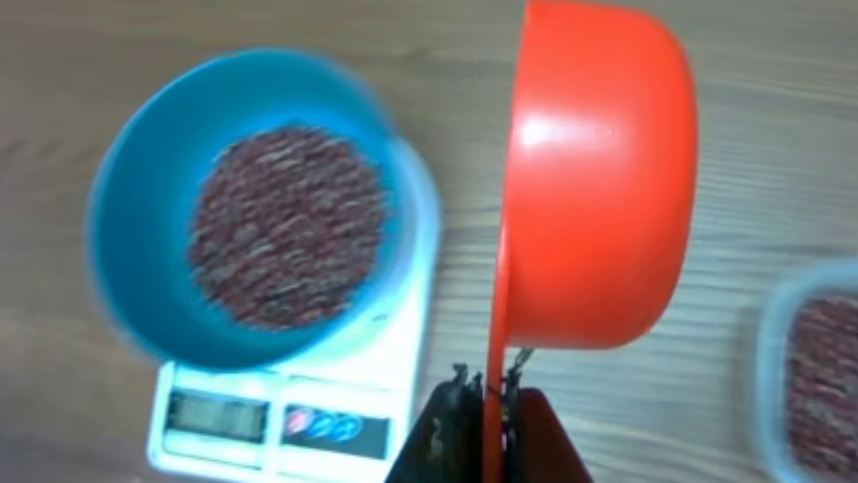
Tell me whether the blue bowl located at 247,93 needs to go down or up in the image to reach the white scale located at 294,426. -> down
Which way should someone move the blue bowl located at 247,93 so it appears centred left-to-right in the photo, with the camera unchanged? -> right
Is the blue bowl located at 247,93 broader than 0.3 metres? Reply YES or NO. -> NO
